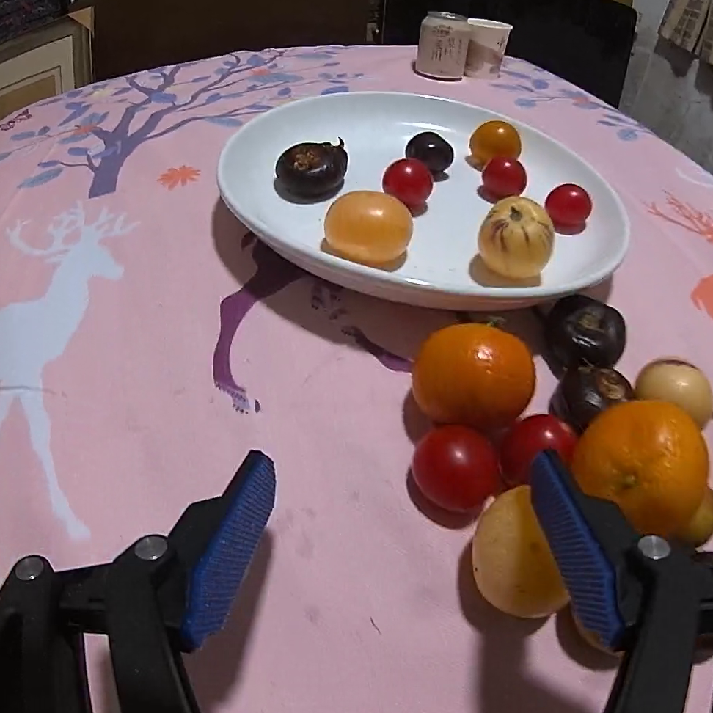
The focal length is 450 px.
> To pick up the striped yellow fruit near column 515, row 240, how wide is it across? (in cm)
3.8 cm.
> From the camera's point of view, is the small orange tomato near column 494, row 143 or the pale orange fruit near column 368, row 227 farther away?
The small orange tomato.
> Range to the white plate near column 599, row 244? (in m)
0.252 m.
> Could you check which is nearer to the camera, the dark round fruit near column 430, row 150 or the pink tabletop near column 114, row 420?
The pink tabletop.
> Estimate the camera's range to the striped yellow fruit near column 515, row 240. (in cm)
20.7 cm.
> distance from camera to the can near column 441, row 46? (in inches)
18.9 in.
